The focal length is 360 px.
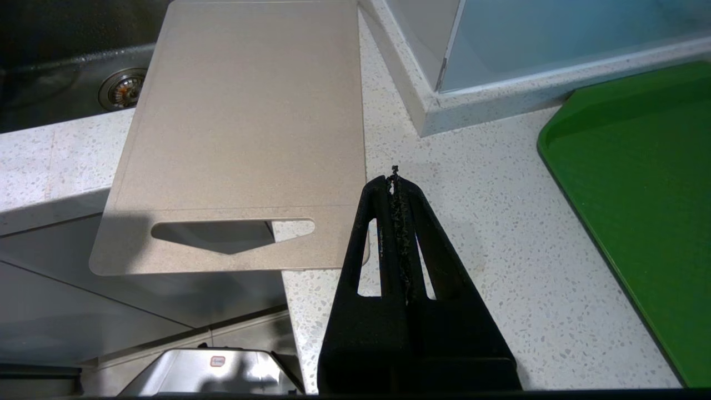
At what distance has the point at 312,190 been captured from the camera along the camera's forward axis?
347mm

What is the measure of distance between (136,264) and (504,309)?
313mm

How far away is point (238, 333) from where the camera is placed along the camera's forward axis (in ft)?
3.256

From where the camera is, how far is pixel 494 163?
37.0 centimetres

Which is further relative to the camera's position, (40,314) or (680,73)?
(40,314)

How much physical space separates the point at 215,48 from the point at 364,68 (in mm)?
182

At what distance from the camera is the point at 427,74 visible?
0.353m

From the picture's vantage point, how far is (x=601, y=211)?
344 millimetres

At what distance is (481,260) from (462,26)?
0.198 meters

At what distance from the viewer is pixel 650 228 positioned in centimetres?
33.6

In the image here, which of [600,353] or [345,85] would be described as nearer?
[600,353]

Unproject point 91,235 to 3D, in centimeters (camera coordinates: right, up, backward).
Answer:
(-30.9, -3.9, -42.2)

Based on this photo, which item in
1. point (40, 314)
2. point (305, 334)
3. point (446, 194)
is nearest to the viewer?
point (305, 334)

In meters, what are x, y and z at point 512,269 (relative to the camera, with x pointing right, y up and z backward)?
(0.140, -0.060, -0.317)

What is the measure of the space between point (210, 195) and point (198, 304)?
53.1cm

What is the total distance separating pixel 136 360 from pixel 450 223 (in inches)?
39.36

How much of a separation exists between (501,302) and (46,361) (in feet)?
3.209

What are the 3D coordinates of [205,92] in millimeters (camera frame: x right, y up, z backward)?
(-167, 123, -405)

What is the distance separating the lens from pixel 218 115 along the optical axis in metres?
0.389

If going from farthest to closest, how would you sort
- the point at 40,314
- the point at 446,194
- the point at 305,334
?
the point at 40,314, the point at 446,194, the point at 305,334

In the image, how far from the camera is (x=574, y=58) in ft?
1.192

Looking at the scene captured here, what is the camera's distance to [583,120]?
1.250 feet
